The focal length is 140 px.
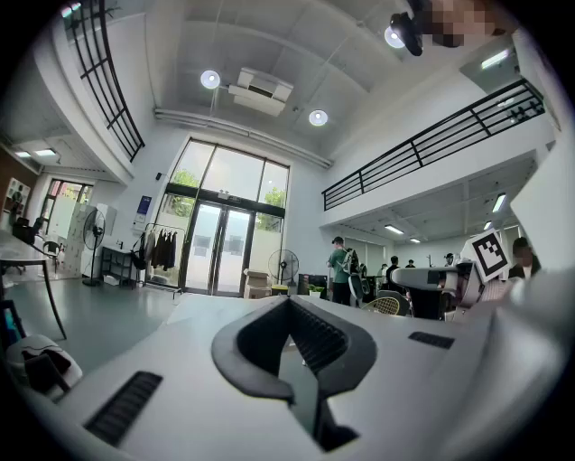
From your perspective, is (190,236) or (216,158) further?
(216,158)

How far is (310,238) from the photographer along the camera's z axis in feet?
13.59

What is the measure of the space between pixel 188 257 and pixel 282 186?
348.8cm

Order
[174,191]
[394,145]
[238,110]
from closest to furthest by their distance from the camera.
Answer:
[394,145]
[174,191]
[238,110]

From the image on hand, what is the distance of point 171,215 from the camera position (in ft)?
9.53

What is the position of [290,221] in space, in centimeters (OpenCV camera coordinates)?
(7.9, -27.7, 396.2)

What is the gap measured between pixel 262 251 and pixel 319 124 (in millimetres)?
4023

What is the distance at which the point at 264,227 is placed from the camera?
3.93 metres

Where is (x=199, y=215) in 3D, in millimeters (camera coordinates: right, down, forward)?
(-2316, -390, 3218)

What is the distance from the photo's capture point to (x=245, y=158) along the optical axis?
4084 mm

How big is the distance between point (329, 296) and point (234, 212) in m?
3.42

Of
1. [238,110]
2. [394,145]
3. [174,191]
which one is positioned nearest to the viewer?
[394,145]

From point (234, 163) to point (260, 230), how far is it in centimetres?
230.9

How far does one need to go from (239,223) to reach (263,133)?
2.83 m

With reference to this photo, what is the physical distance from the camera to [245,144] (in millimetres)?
3787

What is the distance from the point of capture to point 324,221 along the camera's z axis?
4173 millimetres

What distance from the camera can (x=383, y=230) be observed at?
479.4 cm

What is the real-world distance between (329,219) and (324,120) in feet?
9.47

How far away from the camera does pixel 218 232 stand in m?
3.36

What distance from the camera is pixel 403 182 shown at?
7.119ft

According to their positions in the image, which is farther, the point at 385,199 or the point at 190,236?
the point at 190,236

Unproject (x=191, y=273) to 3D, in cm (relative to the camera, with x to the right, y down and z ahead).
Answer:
(-235.7, 106.0, 289.9)

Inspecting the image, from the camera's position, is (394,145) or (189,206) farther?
(189,206)
